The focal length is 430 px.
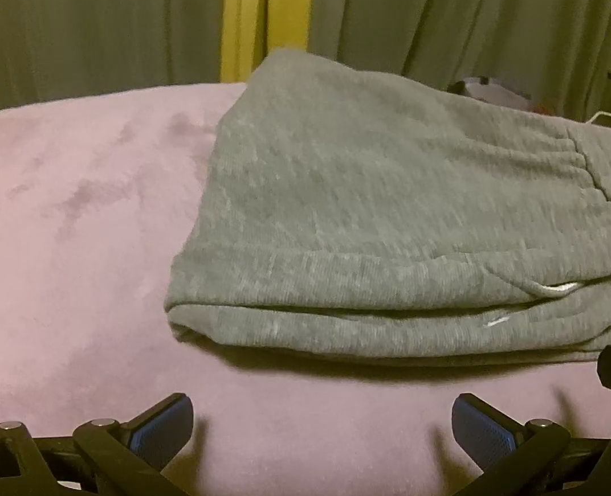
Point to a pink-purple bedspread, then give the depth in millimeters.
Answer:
(5, 238), 255 millimeters

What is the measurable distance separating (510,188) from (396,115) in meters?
0.11

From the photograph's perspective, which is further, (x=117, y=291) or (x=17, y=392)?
(x=117, y=291)

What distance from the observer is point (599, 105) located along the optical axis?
1258 mm

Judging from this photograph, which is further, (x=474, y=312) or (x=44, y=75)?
(x=44, y=75)

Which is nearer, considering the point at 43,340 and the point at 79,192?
the point at 43,340

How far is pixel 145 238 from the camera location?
266 millimetres

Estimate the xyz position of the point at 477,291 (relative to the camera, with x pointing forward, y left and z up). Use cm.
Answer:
(19.1, -8.1, -1.9)

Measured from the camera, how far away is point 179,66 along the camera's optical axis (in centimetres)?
111.7

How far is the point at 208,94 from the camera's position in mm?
444

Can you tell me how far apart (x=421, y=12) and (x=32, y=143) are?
1125 mm

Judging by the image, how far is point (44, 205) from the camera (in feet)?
0.93

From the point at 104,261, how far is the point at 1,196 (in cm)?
14.3

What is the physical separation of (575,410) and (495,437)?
151 millimetres

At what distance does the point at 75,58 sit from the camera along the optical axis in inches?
40.70

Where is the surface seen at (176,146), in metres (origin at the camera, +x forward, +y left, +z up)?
(0.352, 0.110, 0.089)

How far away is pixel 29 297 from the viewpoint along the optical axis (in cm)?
22.0

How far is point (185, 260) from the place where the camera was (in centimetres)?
20.5
